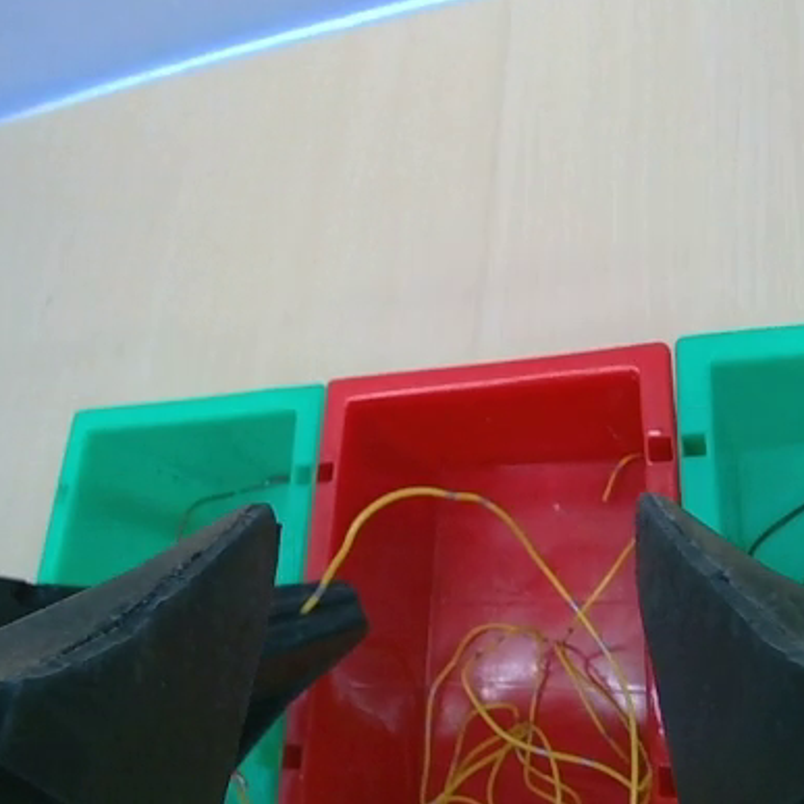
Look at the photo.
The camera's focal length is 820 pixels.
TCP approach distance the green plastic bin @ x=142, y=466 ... 13 cm
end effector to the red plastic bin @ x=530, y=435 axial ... 11 cm
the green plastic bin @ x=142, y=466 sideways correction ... left 14 cm
